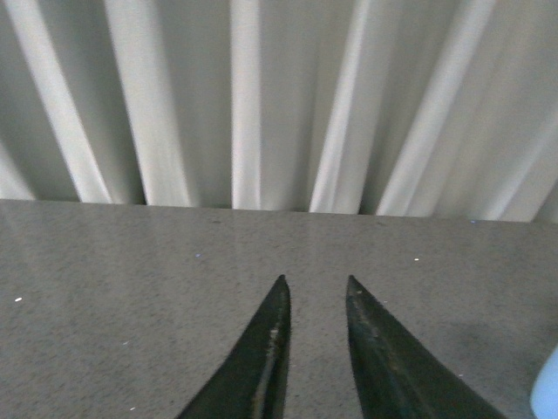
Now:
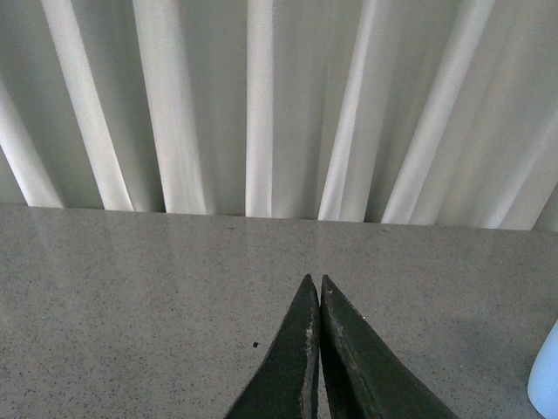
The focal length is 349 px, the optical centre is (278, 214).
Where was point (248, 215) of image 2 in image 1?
[234, 207]
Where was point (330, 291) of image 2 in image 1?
on the gripper
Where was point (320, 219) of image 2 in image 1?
[312, 211]
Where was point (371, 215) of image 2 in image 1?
[366, 205]
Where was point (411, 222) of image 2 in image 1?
[407, 213]
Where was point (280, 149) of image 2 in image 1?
[268, 138]
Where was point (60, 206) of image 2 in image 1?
[31, 198]
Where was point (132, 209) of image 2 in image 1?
[109, 201]
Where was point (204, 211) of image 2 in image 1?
[188, 203]
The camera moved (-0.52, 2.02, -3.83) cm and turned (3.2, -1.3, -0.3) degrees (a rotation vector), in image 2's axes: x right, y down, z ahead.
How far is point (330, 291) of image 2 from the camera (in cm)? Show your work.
Match in image 1: it moves with the camera, so can't triangulate
Estimated depth ~ 9.0 cm
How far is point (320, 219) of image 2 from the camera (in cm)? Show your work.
Match in image 1: (312, 211)
Lens distortion: small
Corrected for the turn = (312, 211) rotated by (-3.2, 1.3, 0.3) degrees = (320, 231)
Parallax in y = 231 - 219 = 12 px
Pixels from centre = 231 - 214 = 17 px
Depth = (focal length * move down - pixels from centre * move ahead) / parallax = (349 * 2.02 - 17 * (-3.83)) / 12 = (704.98 - (-65.11)) / 12 = 770.09 / 12 = 64.2 cm
